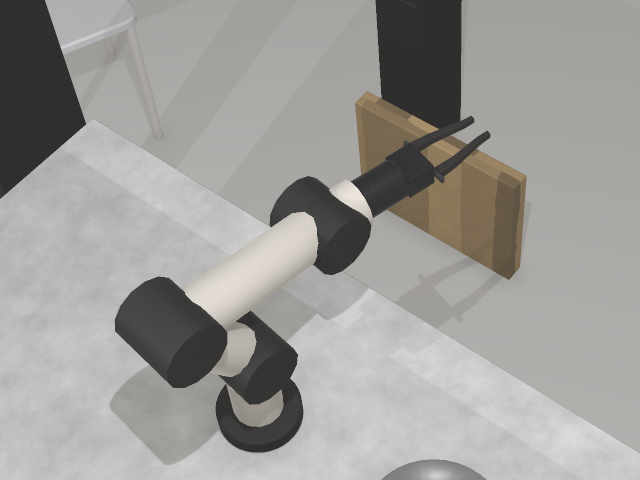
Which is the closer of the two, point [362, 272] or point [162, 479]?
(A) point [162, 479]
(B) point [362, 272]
(A) point [162, 479]
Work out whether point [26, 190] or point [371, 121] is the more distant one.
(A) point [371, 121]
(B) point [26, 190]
(A) point [371, 121]
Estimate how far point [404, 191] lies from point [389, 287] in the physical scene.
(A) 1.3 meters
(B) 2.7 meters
(A) 1.3 meters
